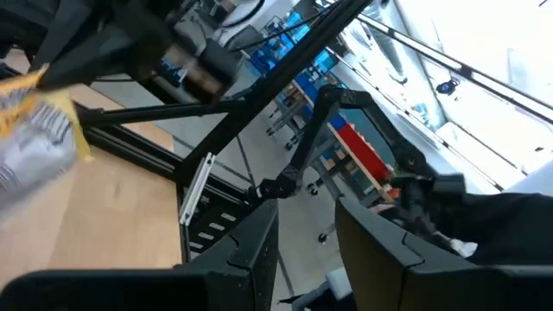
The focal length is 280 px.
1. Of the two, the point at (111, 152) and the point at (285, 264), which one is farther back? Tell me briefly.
I think the point at (285, 264).
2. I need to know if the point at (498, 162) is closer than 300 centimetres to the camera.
no
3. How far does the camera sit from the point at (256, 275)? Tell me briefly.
It's 6 centimetres away.
